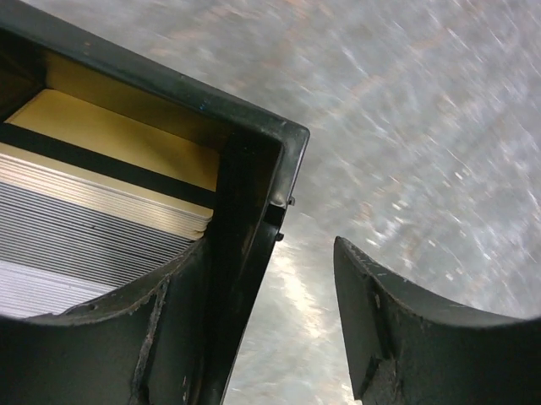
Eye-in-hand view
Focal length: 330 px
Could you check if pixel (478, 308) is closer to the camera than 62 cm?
Yep
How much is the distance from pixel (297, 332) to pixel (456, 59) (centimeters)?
In the real scene, pixel (297, 332) and pixel (456, 59) are separated by 22.6 cm, point to point.
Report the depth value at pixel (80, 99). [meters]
Pixel (80, 99) appears at a camera distance of 0.145 m.
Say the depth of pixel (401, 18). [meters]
From the lens, pixel (401, 18) is about 0.224 m away.
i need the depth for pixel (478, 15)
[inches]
Pixel (478, 15) has a depth from the camera of 9.6 in.
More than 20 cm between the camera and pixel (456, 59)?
Yep
